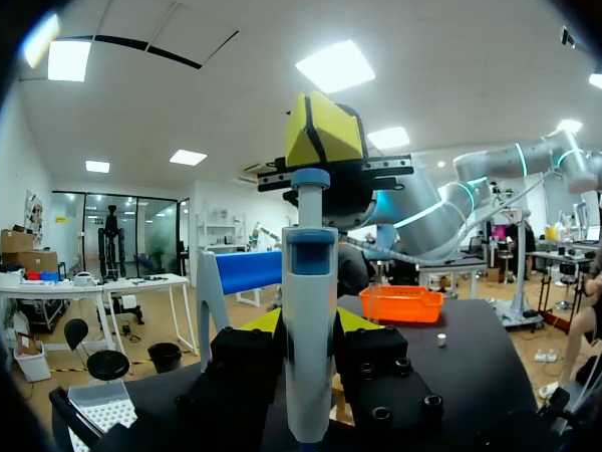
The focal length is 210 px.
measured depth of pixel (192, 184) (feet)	15.5
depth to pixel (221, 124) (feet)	8.3
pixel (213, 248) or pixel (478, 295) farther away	pixel (213, 248)
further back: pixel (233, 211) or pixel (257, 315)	pixel (233, 211)
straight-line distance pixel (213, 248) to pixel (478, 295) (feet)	17.5
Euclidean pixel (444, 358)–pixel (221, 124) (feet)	10.2
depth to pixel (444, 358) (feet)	1.1
